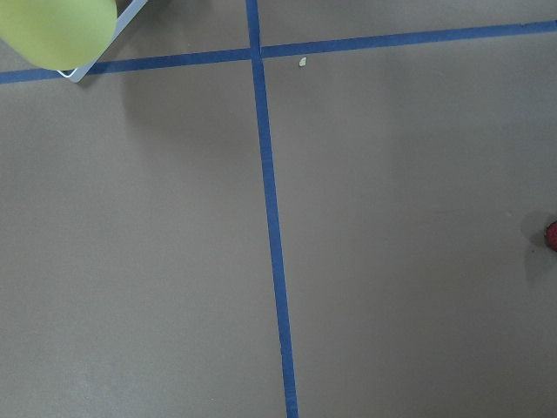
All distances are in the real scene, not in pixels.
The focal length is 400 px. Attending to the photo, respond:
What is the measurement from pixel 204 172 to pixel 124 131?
0.251 feet

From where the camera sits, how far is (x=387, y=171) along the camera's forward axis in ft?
1.153

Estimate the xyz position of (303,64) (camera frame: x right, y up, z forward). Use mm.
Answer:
(21, 126, 348)

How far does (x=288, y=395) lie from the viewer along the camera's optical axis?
0.352 metres

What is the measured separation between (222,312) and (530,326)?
0.271 metres

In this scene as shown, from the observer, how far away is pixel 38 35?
23.5 centimetres

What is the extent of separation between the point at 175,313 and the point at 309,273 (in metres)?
0.121

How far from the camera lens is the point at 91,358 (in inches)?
13.75

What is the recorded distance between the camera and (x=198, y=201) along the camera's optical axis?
34.9 centimetres

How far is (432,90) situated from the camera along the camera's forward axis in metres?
0.351

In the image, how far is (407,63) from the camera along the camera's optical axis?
35.1 centimetres

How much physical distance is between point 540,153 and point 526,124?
0.092 feet

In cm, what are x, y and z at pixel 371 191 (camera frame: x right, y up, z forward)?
(8.0, 1.8, 35.2)

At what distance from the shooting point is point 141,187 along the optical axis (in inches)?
13.72

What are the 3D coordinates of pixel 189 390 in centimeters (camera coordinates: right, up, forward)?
(-7.8, -15.5, 35.1)

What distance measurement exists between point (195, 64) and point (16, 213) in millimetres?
200

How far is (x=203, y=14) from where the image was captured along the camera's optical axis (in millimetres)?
348

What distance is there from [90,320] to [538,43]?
0.458 m
